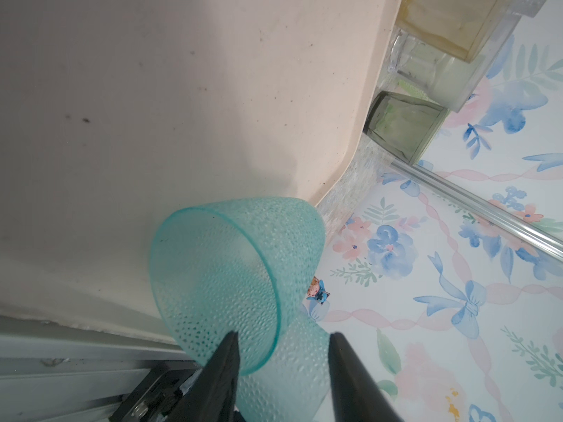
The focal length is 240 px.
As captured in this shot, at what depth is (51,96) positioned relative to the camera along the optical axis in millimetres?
67

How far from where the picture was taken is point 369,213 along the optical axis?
0.74 m

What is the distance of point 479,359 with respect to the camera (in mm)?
546

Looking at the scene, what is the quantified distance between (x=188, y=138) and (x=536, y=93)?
2.372 ft

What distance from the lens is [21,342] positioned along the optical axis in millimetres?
104

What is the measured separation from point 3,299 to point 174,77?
0.10 m

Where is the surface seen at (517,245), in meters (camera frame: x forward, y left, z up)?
(0.671, -0.678, -0.094)

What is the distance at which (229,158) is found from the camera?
0.455 ft

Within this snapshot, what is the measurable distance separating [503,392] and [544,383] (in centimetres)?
10.0

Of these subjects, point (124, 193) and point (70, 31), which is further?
point (124, 193)

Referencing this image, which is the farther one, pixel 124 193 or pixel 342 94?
pixel 342 94

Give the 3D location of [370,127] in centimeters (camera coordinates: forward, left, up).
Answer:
(30.7, -11.5, 10.2)

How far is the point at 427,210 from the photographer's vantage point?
73.9cm

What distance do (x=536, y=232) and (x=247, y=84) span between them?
0.91 meters

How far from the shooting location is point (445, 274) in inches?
25.24

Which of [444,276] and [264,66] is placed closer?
[264,66]

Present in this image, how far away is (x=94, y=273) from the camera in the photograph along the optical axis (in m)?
0.11

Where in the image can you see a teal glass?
[294, 384]
